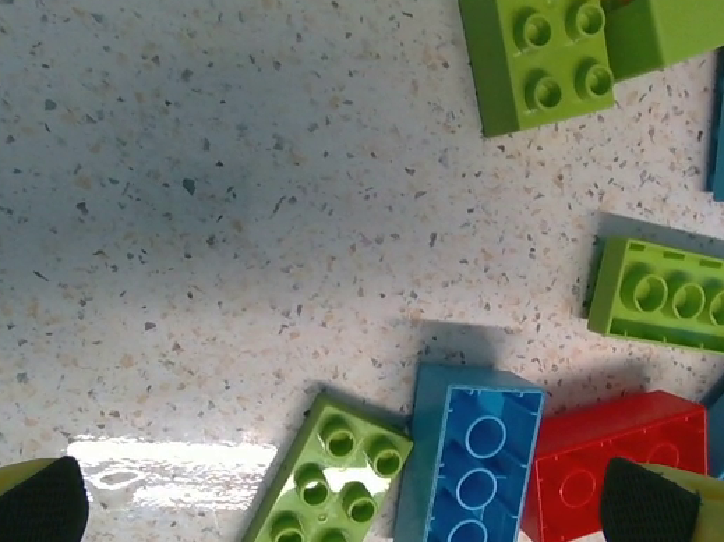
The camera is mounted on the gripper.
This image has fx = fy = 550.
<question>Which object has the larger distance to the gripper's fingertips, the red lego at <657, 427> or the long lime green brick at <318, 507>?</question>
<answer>The red lego</answer>
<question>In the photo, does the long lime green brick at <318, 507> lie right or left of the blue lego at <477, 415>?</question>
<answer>Left</answer>
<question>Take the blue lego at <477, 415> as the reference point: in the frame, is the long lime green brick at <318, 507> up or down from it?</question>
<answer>Down</answer>
